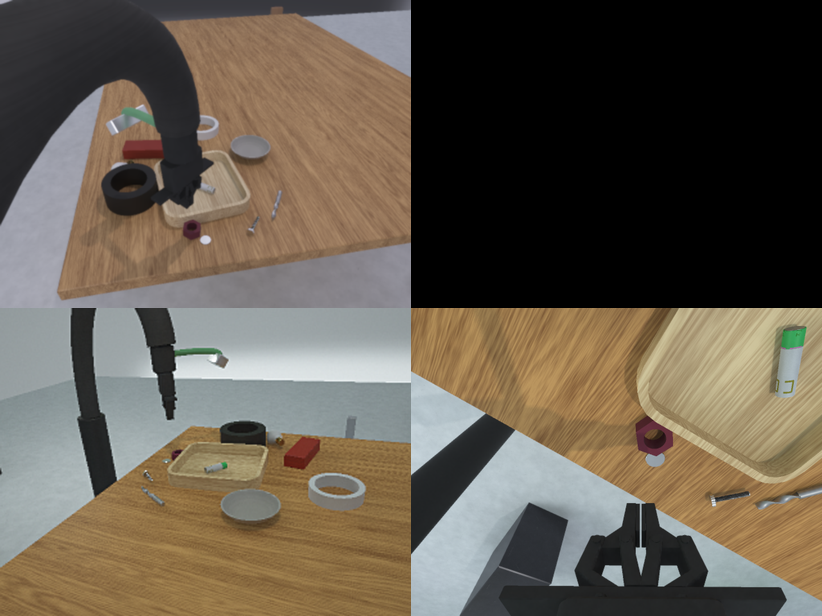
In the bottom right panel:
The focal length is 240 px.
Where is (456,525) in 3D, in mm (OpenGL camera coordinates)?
(-906, -363, -1453)

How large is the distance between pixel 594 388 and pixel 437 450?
1234 millimetres

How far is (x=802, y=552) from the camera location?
326mm

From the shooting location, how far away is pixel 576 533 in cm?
146.6

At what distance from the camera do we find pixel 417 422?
108.2cm

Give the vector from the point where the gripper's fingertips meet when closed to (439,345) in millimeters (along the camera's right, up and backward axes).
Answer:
(-149, 121, -40)

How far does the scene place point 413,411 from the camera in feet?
3.45

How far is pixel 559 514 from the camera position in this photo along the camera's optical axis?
137.8 centimetres

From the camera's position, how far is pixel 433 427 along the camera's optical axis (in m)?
1.09

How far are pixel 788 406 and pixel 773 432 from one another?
26mm

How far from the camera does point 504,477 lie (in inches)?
48.71

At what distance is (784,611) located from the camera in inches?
78.38

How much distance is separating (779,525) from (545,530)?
1155 millimetres

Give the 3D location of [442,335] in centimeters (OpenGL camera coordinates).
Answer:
(-12.8, 9.4, -19.0)

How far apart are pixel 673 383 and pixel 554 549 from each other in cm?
118.9

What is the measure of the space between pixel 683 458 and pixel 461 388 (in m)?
0.21

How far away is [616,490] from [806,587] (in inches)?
36.91

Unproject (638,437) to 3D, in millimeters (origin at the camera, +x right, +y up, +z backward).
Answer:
(20, 22, -212)

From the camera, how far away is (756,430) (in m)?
0.22
